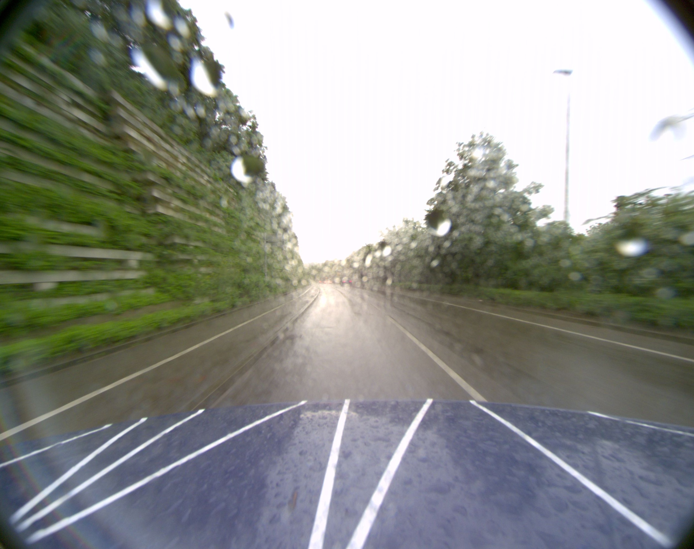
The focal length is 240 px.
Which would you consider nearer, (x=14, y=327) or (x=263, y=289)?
(x=14, y=327)

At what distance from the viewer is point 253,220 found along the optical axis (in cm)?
2269

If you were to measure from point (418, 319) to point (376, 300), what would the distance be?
696 centimetres

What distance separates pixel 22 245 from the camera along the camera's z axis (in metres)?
4.83

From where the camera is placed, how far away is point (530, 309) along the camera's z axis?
8.53 m

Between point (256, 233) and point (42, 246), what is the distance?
1711cm

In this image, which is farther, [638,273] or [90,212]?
[638,273]

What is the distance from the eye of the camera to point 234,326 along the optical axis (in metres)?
7.86

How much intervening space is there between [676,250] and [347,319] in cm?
916

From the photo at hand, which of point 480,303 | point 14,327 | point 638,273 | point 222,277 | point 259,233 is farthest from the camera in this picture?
point 259,233

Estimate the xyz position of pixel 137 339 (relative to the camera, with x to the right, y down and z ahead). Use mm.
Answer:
(-4782, 1413, 5525)

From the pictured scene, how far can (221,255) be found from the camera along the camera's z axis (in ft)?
40.4

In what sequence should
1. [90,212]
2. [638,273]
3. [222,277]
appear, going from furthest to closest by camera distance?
[222,277] → [638,273] → [90,212]

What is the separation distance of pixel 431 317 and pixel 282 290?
16.3 metres

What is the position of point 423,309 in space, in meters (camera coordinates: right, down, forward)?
(3.38, 1.43, 10.95)

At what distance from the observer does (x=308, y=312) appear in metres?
11.4

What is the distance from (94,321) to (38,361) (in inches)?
79.5

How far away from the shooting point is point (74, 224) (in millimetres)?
6057

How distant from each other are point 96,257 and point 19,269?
1.84 meters

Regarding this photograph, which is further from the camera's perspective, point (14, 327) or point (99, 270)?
point (99, 270)

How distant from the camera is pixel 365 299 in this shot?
16198 millimetres

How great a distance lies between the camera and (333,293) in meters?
25.4

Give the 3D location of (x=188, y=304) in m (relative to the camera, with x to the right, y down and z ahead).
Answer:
(-5.76, 0.99, 8.79)
